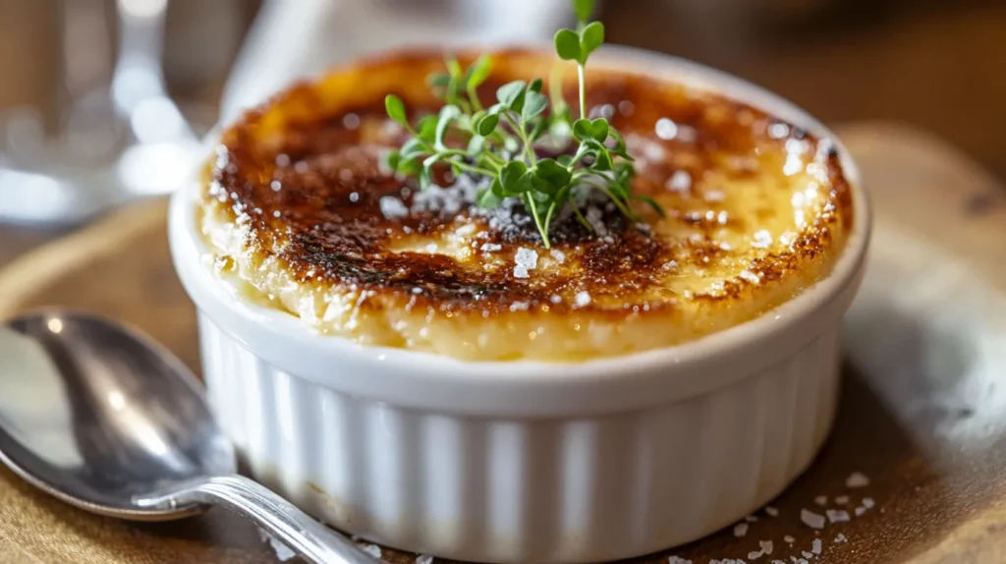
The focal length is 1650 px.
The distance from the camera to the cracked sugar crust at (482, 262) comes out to 228 mm.
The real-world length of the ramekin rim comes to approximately 86 mm.
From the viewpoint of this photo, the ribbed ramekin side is 215 mm away.
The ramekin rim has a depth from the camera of 208 mm.
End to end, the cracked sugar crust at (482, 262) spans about 92 mm.
